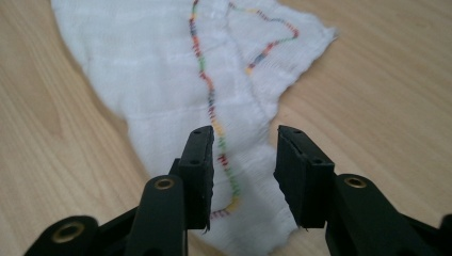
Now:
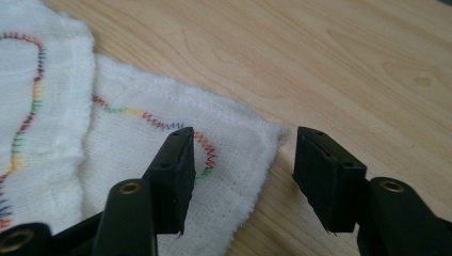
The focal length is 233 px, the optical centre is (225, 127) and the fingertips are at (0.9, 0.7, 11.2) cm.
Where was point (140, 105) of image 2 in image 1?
[254, 7]
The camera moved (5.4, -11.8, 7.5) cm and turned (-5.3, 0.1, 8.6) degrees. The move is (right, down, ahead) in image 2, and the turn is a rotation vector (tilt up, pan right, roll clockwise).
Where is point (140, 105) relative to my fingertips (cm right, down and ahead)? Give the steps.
Match in image 1: (254, 7)
Lens distortion: small
Without the rotation = (254, 7) rotated by (5.3, -0.1, -8.6) degrees = (234, -25)
Disparity in y = -25 − 105 = -130 px
Pixels from centre = -25 − 127 = -152 px
Depth = (focal length × move down − pixels from centre × move ahead) / disparity = (233 × (-11.8) − (-152) × 7.5) / (-130) = (-2749.4 − (-1140)) / (-130) = -1609.4 / (-130) = 12.4 cm
Right of the camera = (x − centre x) × depth / focal length = (140 − 225) × 12.4 / 233 = -4.5 cm
Down from the camera = (y − centre y) × depth / focal length = (105 − 127) × 12.4 / 233 = -1.2 cm
From the fingertips = (right, down, depth) − fingertips = (-4.5, -1.2, 12.4) − (0.9, 0.7, 11.2) = (-5.4, -1.9, 1.2) cm
Between the fingers? no
